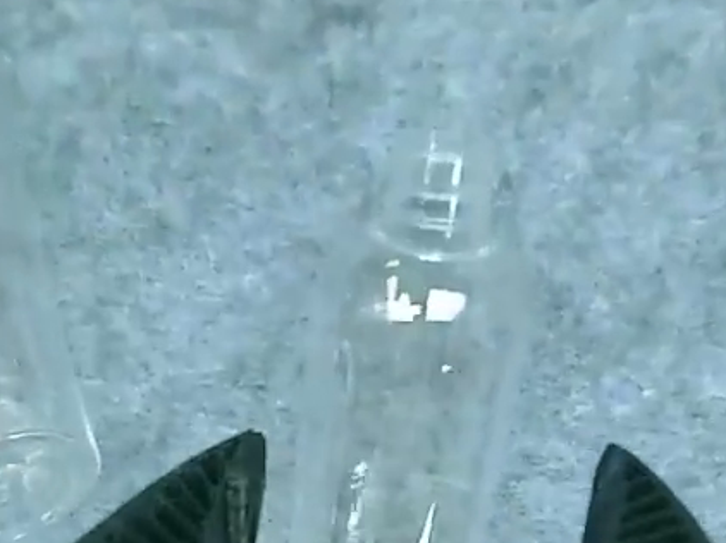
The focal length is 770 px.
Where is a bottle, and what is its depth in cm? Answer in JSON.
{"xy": [415, 363], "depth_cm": 17.2}
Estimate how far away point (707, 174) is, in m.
0.15
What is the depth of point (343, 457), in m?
0.18
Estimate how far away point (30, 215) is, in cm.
16.2
